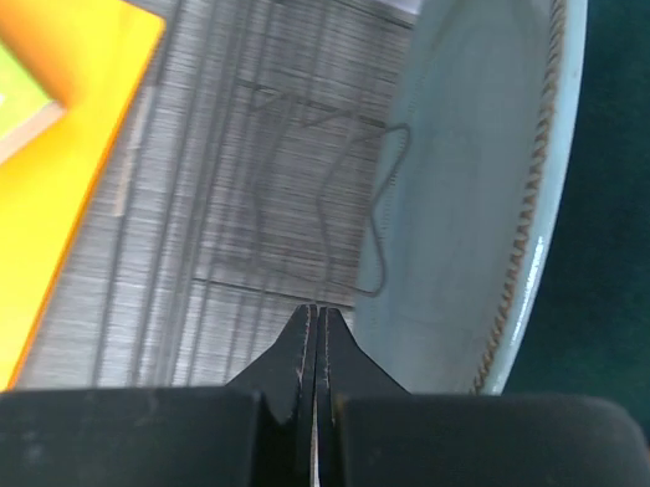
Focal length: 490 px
Comparing the point at (0, 183) and the point at (315, 75), the more distant object is the point at (315, 75).
Comparing the point at (245, 483) and the point at (19, 174), the more distant object is the point at (19, 174).
The distance from the camera to the point at (148, 213) is 27.3cm.
The point at (198, 104) is at a depth of 27.8cm.
